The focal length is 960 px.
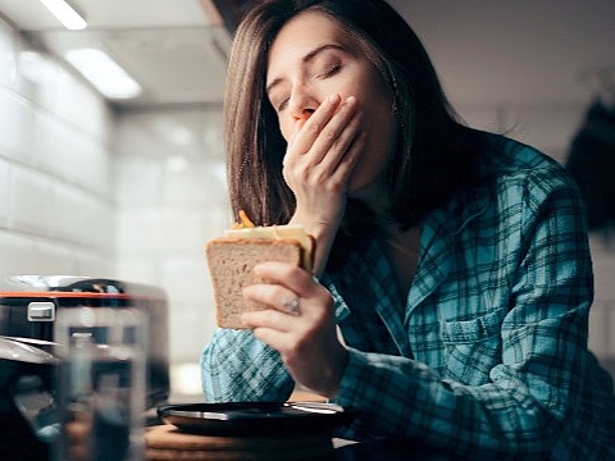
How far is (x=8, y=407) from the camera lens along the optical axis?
0.85m

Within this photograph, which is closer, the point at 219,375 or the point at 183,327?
the point at 219,375

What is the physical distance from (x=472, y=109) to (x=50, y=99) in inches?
30.1

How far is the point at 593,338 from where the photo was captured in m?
1.83

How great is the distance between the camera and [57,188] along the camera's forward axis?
5.32 ft

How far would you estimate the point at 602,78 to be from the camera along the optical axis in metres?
1.79

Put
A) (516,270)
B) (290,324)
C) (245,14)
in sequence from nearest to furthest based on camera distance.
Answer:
1. (290,324)
2. (516,270)
3. (245,14)

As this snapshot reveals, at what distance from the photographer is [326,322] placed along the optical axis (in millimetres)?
842

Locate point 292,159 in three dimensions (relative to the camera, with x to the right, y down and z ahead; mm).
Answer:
(-18, -88, 1183)

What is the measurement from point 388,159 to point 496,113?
550 mm

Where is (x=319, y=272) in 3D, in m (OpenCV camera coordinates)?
(0.02, 0.05, 1.23)

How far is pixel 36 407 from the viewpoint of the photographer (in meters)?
0.88

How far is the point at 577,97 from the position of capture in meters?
1.80

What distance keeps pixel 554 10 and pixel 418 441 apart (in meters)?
1.04

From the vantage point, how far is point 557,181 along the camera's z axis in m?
1.13

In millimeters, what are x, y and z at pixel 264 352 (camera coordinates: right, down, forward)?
(-54, 155, 1214)

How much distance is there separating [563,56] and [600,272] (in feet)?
1.35

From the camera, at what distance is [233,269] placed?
37.7 inches

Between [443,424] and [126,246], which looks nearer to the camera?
[443,424]

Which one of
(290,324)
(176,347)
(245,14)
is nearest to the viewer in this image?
(290,324)

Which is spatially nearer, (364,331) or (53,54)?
(364,331)

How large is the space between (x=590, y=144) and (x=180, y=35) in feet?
2.64

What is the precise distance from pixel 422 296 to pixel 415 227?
12cm
